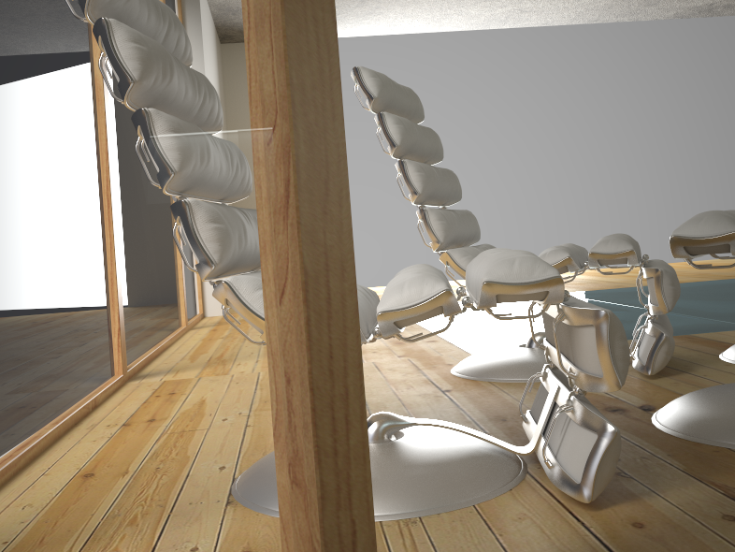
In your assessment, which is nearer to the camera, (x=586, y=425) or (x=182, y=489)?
(x=182, y=489)

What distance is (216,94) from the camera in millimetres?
737

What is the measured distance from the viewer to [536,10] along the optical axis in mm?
7531

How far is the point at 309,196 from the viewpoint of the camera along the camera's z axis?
0.81 meters

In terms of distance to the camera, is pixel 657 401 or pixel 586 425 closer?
pixel 586 425

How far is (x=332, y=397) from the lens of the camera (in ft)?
2.70

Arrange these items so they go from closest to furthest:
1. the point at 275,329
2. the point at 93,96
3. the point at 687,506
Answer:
1. the point at 93,96
2. the point at 275,329
3. the point at 687,506

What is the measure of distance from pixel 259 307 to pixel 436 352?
2412 millimetres

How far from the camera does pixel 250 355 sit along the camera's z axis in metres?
0.76

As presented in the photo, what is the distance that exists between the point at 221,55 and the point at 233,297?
0.22 metres

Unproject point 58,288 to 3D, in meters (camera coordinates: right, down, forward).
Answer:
(-0.23, 0.01, 0.61)

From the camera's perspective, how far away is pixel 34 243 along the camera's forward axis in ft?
1.97

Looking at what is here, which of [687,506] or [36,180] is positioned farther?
[687,506]

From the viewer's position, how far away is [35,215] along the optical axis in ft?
1.97

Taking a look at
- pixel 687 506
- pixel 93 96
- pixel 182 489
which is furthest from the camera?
pixel 687 506

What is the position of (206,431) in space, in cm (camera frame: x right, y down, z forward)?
(-14, 13, 72)

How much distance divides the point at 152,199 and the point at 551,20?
7.87m

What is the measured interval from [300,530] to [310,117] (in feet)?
1.31

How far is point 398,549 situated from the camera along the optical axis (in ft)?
3.87

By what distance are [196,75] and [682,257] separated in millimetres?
1178

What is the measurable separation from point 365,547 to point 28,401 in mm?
398

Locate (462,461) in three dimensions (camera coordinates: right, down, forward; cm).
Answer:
(16, 31, 144)

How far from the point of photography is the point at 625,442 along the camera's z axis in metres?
1.66
